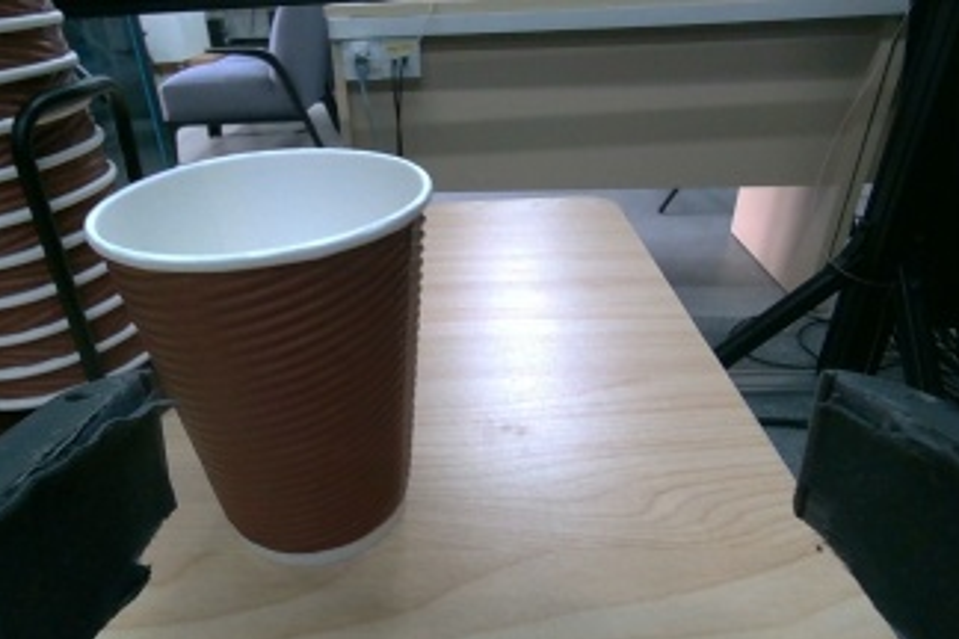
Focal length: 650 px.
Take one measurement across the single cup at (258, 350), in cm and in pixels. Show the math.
True span ≈ 12.2 cm
Endpoints: (258, 152), (258, 542)
Span in pixels = 542 - 152 = 390 px
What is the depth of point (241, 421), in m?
0.161
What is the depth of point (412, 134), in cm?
149.5
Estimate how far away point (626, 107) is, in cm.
144.7
